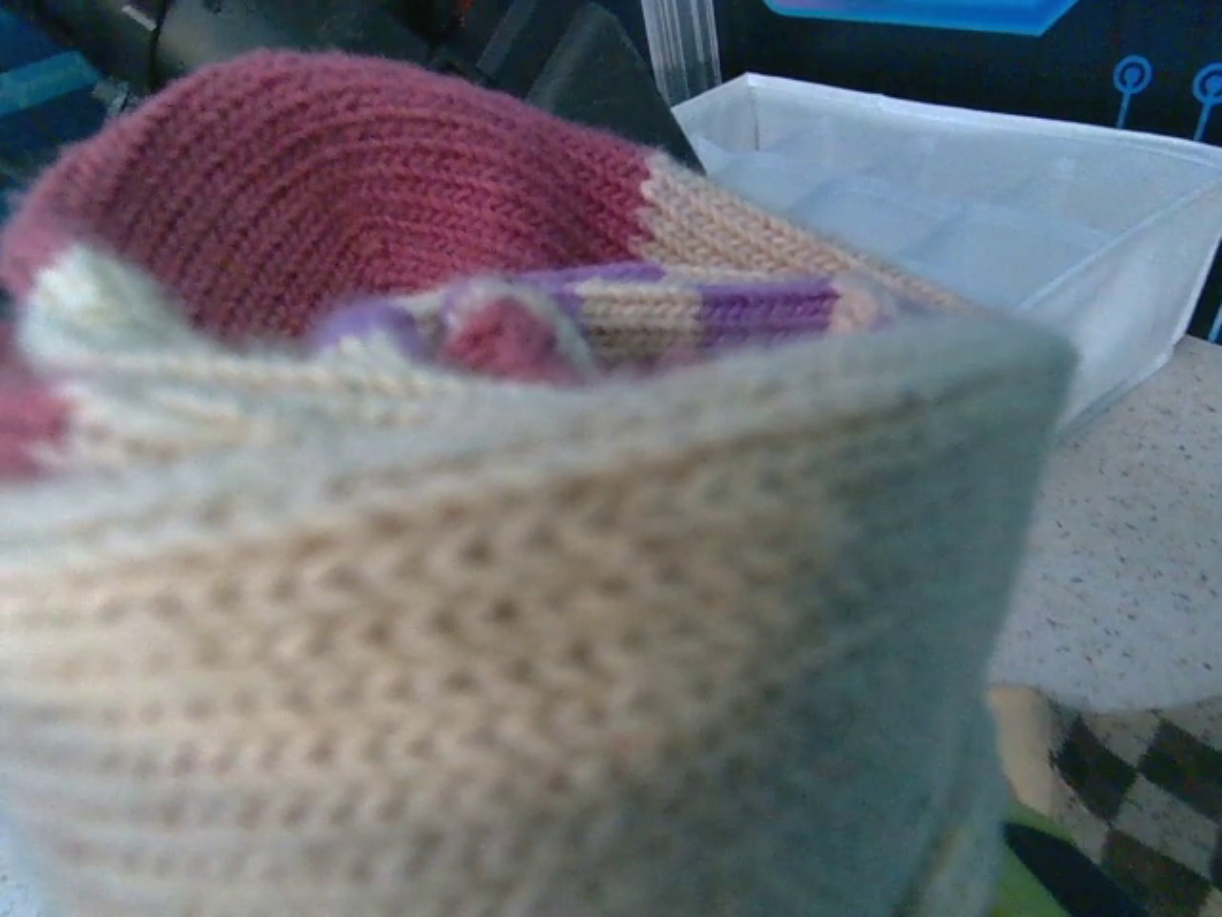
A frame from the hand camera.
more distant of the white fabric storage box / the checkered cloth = The white fabric storage box
